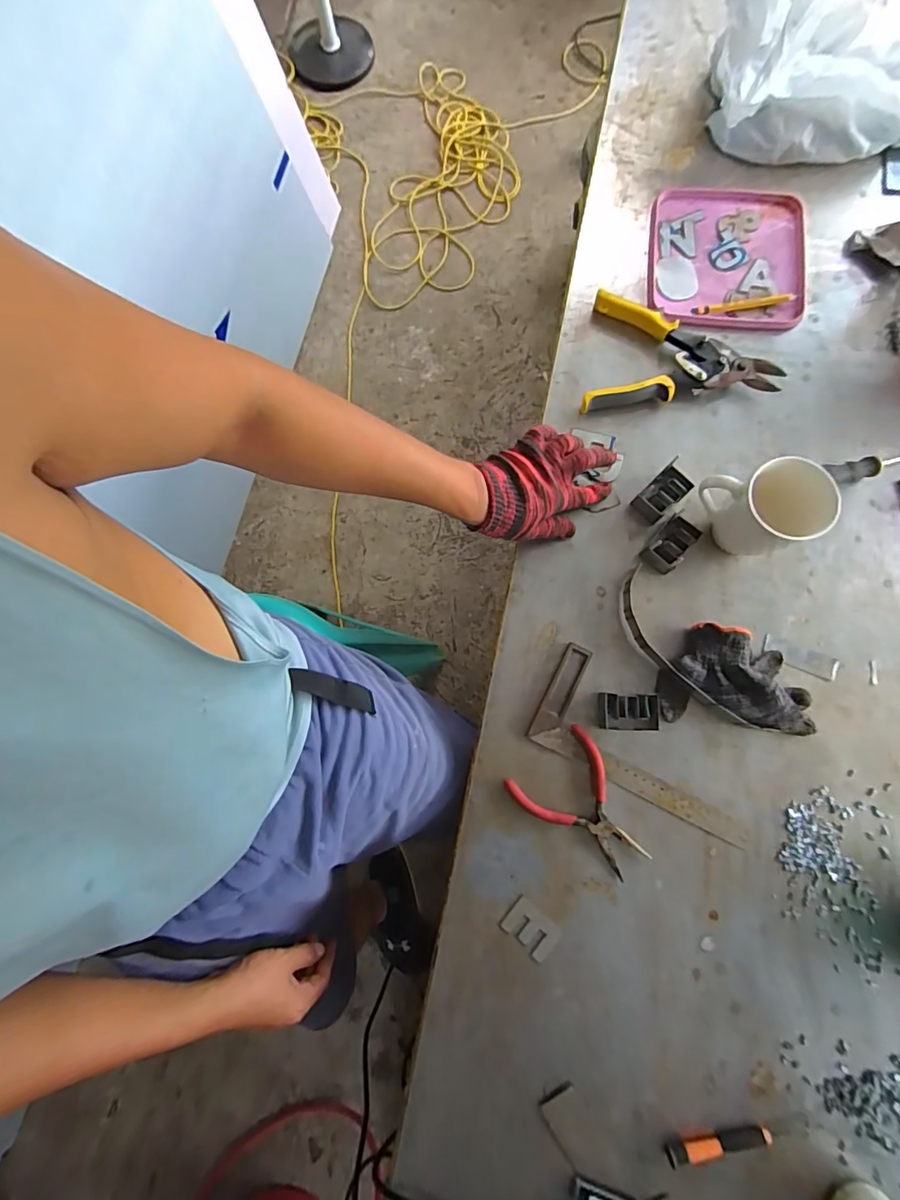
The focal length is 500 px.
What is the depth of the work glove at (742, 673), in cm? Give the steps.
Edge pixels: (679, 649), (816, 731)
True size: about 16.7 cm
Apparent size = sqrt((816 - 679)^2 + (731 - 649)^2) = 160 px
Distance from the camera = focal length * true size / apparent size = 500 * 16.7 / 160 = 52.2 cm
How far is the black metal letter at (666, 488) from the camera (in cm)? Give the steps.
Edge pixels: (638, 517), (683, 474)
True size: about 7.0 cm
Apparent size = sqrt((683 - 638)^2 + (517 - 474)^2) = 62 px
Distance from the camera = focal length * true size / apparent size = 500 * 7.0 / 62 = 56.5 cm
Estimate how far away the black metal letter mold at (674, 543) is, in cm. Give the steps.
Edge pixels: (688, 521), (651, 567)
True size: about 6.6 cm
Apparent size = sqrt((688 - 651)^2 + (567 - 521)^2) = 59 px
Distance from the camera = focal length * true size / apparent size = 500 * 6.6 / 59 = 55.9 cm
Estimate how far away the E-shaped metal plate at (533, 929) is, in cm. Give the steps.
Edge pixels: (509, 908), (552, 950)
True size: about 6.0 cm
Apparent size = sqrt((552 - 509)^2 + (950 - 908)^2) = 60 px
Distance from the camera = focal length * true size / apparent size = 500 * 6.0 / 60 = 50.0 cm
